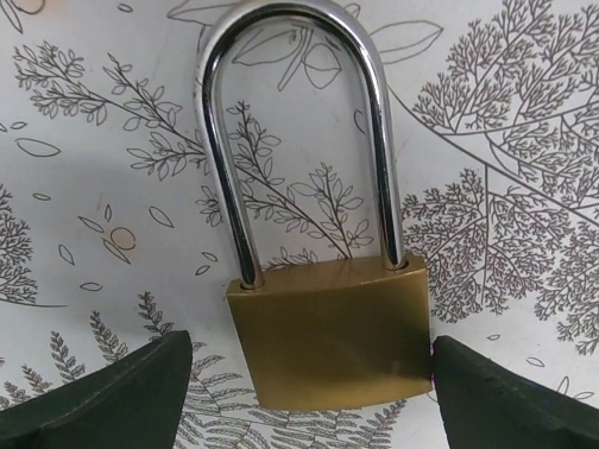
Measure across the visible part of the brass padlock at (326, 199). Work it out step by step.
True span ≈ 4.7 cm
Endpoints: (225, 216), (395, 189)
Span in the image = √((395 − 225)² + (216 − 189)²) = 172 px
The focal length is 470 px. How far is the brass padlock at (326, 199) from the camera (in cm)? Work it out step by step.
Depth = focal length × true span ÷ span in the image = 470 × 4.7 ÷ 172 = 12.8 cm
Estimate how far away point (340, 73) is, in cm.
11.4
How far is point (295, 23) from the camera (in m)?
0.11
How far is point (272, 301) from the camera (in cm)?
13.3
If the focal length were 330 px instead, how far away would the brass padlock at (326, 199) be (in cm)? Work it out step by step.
Depth = focal length × true span ÷ span in the image = 330 × 4.7 ÷ 172 = 9.0 cm
